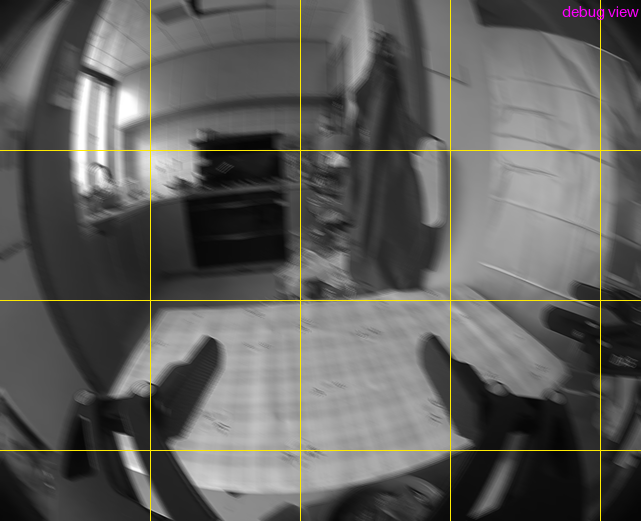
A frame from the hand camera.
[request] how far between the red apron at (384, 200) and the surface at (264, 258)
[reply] Approx. 1652 millimeters.
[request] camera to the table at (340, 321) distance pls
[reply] Approx. 728 millimeters.
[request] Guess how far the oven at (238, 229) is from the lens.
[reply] Approx. 2063 millimeters.
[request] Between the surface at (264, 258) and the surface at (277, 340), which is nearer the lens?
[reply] The surface at (277, 340).
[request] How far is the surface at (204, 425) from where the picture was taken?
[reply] Approx. 379 millimeters.
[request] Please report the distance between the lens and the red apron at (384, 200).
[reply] Approx. 731 millimeters.
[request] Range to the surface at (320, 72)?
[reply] Approx. 1808 millimeters.
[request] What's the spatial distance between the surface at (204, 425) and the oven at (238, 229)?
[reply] Approx. 1863 millimeters.
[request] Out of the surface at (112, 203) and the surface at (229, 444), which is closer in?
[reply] The surface at (229, 444).
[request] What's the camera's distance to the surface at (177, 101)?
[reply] Approx. 1661 millimeters.
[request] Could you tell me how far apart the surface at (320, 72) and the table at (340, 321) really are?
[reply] Approx. 2278 millimeters.
